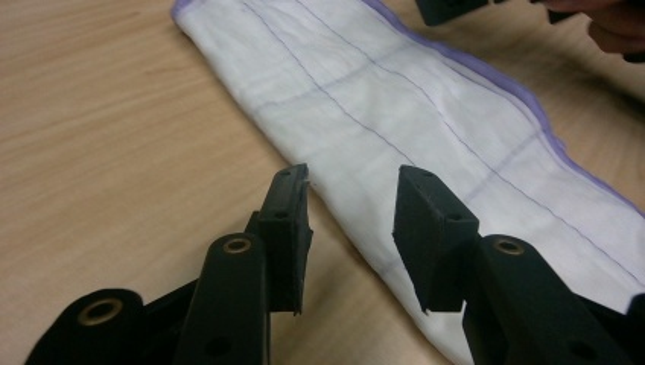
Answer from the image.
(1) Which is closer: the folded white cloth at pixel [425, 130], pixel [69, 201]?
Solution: pixel [69, 201]
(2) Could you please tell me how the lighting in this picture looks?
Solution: The lighting is soft and somewhat dim, with gentle shadows.
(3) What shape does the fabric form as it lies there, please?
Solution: It forms a long, roughly rectangular strip.
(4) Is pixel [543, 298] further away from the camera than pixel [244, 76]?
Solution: no
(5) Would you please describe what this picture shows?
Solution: A black two-fingered gripper is held open above a folded white cloth with purple edging on a wooden surface, with part of another dark gripper visible at the upper right.
